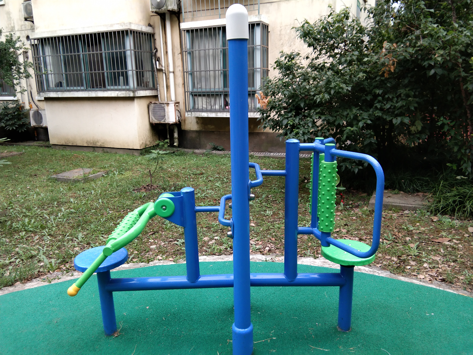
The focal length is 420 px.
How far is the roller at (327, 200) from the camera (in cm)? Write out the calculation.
Opposite edges: (328, 162), (326, 232)
Physical size ~ 38.5 cm
Size in the image = sqrt((328 - 326)**2 + (232 - 162)**2) = 70 px
Depth = focal length * physical size / size in the image = 420 * 38.5 / 70 = 231.0 cm
